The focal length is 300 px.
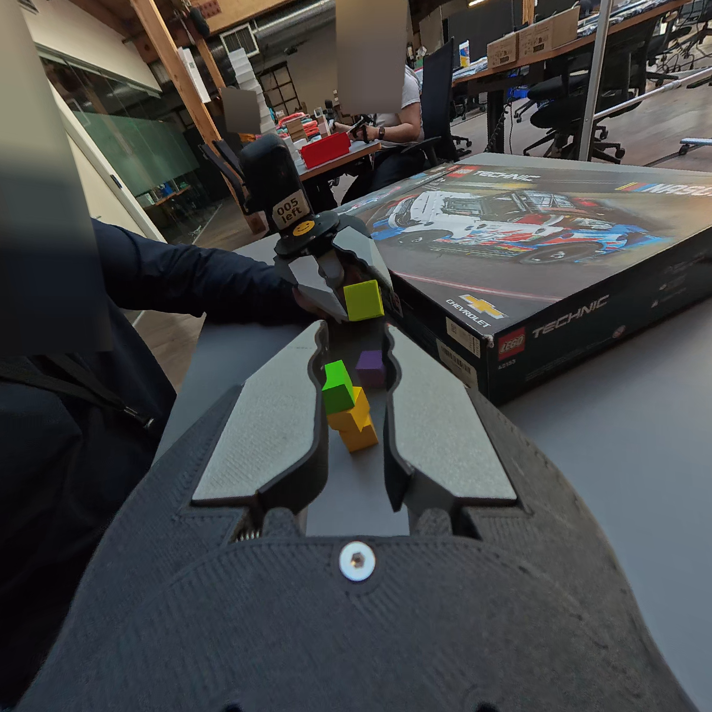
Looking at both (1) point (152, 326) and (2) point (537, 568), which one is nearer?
(2) point (537, 568)

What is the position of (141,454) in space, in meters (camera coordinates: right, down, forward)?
(-0.290, 0.133, 0.405)

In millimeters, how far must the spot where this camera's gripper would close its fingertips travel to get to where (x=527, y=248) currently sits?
198

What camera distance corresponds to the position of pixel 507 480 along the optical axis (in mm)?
67

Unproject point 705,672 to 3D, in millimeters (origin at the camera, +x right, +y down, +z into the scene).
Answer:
(139, 126, 119)

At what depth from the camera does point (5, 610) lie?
31.4cm

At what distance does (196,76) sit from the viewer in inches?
128.28

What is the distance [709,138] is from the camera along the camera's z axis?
2113 mm

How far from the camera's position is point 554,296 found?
0.648 feet

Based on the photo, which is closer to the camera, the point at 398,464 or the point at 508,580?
the point at 508,580

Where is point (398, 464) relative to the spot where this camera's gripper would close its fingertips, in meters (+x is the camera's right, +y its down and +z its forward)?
(0.011, 0.040, -0.082)

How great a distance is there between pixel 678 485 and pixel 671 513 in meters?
0.02

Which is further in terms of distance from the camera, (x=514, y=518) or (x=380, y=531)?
(x=380, y=531)

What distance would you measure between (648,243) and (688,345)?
84 millimetres

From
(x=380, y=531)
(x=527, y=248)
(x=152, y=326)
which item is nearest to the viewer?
(x=380, y=531)

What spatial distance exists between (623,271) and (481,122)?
19.674 feet

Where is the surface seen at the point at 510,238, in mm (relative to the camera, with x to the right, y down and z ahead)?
(146, -111, 282)

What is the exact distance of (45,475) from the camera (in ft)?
1.03

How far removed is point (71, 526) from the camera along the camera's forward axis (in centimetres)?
33.2

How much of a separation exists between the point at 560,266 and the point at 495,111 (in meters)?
3.37

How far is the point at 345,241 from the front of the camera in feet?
0.90

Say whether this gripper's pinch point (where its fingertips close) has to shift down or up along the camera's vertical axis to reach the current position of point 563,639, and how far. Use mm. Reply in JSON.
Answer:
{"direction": "down", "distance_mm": 54}

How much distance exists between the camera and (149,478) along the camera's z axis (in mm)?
67

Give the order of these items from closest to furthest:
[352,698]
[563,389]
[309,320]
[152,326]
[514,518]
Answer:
[352,698] < [514,518] < [563,389] < [309,320] < [152,326]

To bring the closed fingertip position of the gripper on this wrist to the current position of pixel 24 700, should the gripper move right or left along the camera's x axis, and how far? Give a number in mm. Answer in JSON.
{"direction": "left", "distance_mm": 44}

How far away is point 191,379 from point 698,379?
0.49 meters

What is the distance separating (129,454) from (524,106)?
18.225 ft
